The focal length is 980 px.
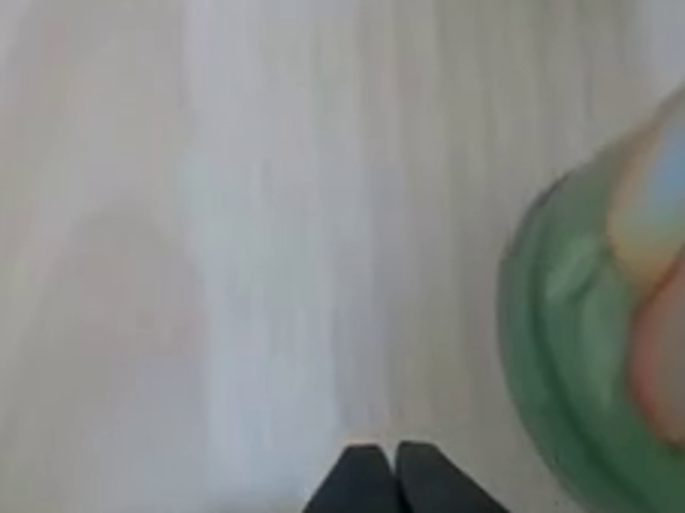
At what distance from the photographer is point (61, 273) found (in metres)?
0.130

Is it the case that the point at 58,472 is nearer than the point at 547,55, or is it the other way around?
the point at 58,472

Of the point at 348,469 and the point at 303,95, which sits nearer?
the point at 348,469

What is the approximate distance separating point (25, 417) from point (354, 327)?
1.86 inches

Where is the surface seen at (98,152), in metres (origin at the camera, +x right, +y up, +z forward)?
(-0.035, 0.014, 0.138)

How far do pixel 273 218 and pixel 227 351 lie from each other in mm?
21

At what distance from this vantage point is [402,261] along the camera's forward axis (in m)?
0.147

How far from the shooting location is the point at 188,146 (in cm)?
14.3

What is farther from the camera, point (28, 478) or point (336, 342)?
point (336, 342)

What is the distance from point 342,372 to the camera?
0.137m

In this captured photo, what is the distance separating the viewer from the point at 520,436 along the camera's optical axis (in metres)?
0.144

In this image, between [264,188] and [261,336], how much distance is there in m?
0.023

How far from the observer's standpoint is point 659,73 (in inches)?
7.00

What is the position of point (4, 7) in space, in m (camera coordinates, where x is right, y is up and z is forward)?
(-0.049, 0.036, 0.142)

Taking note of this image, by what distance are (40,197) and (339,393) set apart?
0.161 feet

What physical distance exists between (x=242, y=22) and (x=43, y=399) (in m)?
0.066

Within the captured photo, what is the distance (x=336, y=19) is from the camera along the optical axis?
159 millimetres

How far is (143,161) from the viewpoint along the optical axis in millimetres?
140

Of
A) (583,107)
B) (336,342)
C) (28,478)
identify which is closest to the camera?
(28,478)

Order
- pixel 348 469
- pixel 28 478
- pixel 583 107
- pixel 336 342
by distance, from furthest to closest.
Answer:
pixel 583 107, pixel 336 342, pixel 28 478, pixel 348 469

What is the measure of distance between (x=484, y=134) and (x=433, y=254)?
24 millimetres

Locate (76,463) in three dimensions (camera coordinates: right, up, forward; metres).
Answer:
(-0.034, -0.026, 0.121)

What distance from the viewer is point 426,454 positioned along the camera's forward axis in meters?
0.103
